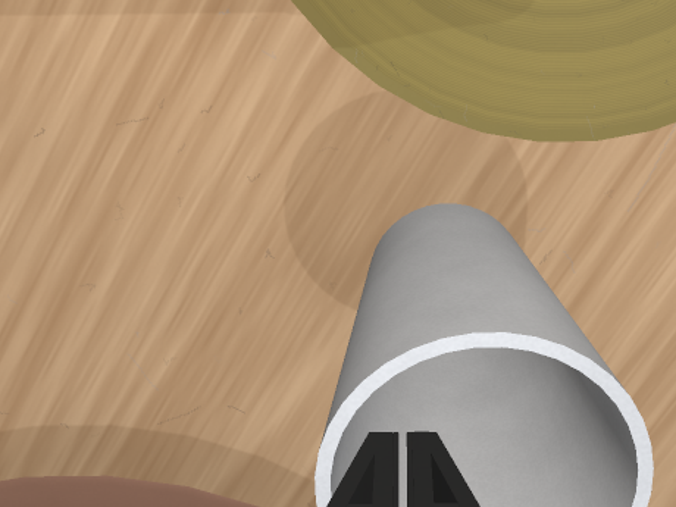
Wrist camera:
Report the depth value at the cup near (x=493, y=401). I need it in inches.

9.8 in

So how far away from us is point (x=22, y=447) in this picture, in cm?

30.3 cm

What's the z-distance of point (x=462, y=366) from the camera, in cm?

26.7 cm

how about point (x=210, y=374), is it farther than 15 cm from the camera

yes

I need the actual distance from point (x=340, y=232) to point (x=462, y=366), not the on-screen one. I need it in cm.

5.3 cm

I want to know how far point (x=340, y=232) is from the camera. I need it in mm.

273 mm

